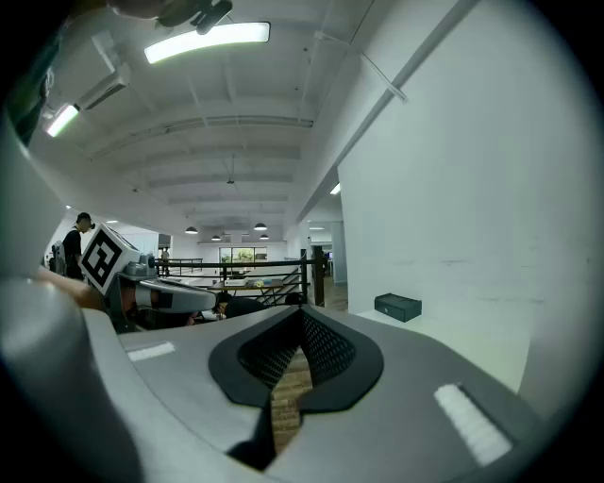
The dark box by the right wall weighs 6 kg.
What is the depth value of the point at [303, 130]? ~8.1ft
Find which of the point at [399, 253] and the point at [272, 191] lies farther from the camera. The point at [272, 191]
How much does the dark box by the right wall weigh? The dark box by the right wall weighs 6 kg.
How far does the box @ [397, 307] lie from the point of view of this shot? ~2.0ft
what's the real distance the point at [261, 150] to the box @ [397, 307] ~11.8ft
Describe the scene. A wide fisheye view shows a large indoor space with white walls and a white beamed ceiling with bright lights. A grey gripper fills the foreground, with a small dark box near the wall on the right. On the left are a black-and-white square marker and a person in dark clothing, with railings further back.
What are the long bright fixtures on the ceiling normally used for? They are normally used to light up the room.
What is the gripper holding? Nothing that can be seen.
